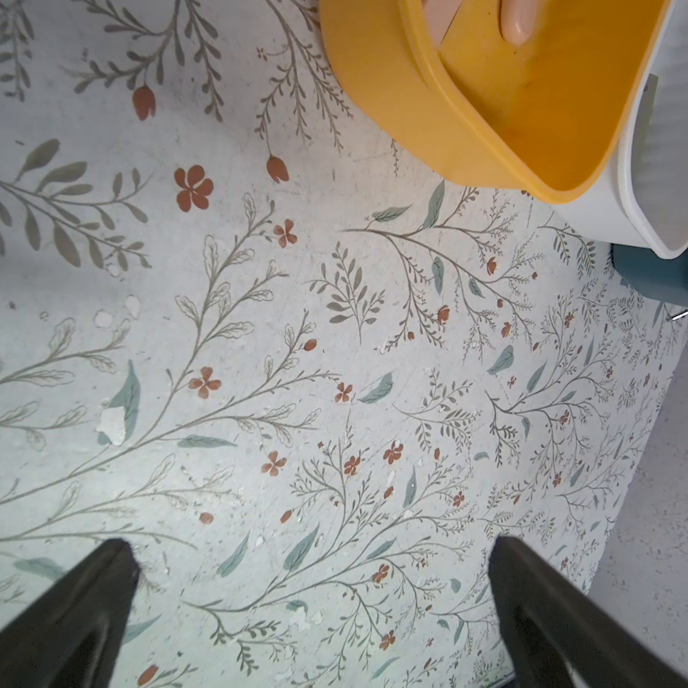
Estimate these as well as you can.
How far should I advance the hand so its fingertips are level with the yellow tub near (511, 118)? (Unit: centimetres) 20.1 centimetres
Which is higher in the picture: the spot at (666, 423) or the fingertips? the spot at (666, 423)
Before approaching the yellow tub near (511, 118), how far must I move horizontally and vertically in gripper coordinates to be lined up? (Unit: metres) right: 0.114 metres, then up: 0.096 metres
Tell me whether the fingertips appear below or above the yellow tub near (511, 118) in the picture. below
